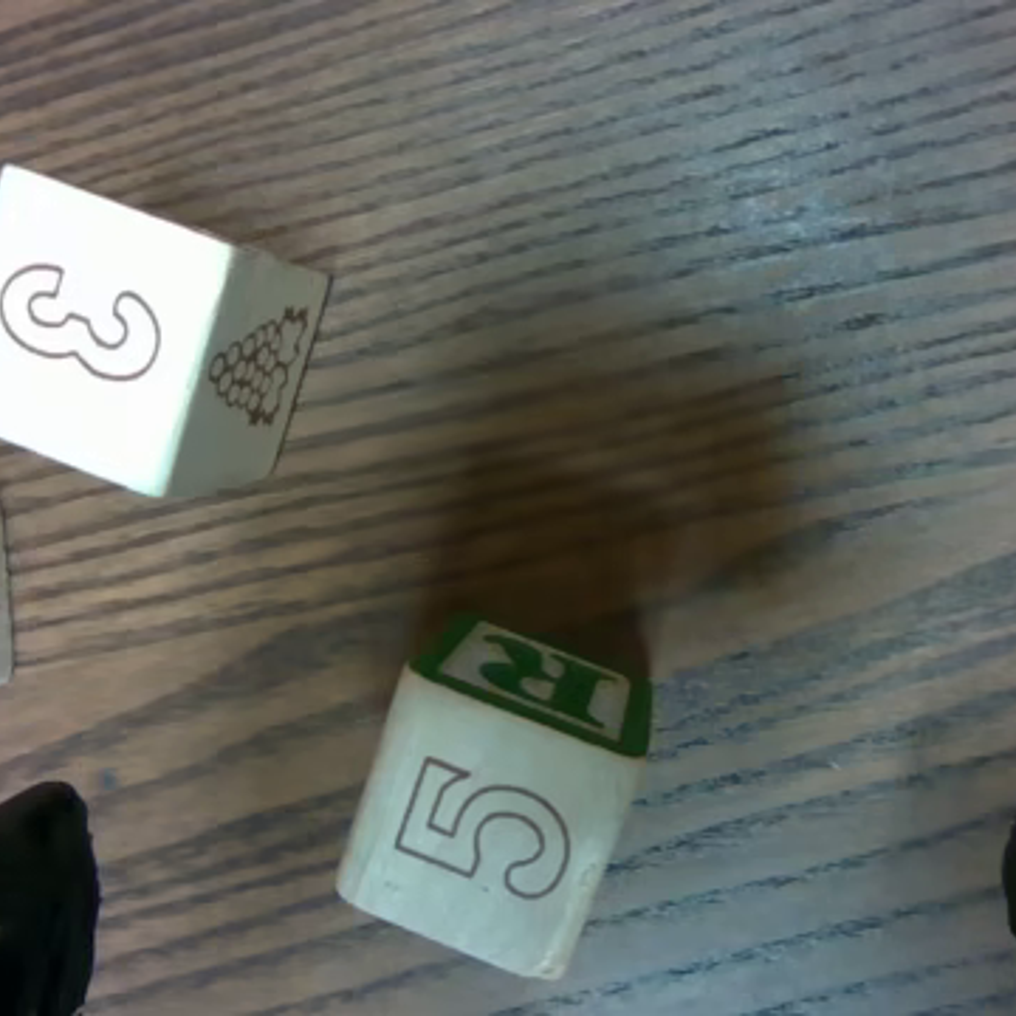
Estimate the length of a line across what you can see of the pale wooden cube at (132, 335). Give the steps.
Physical span ≈ 3.0 cm
Edge pixels: (85, 470), (171, 225)
Apparent span = sqrt((171 - 85)^2 + (470 - 225)^2) = 260 px
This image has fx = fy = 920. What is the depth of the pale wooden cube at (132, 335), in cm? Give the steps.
Depth = focal length * physical span / apparent span = 920 * 3.0 / 260 = 10.6 cm
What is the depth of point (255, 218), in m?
0.130
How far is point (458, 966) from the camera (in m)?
0.141
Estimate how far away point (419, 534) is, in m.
0.133
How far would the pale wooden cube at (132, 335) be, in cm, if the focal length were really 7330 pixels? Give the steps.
Depth = focal length * physical span / apparent span = 7330 * 3.0 / 260 = 84.6 cm
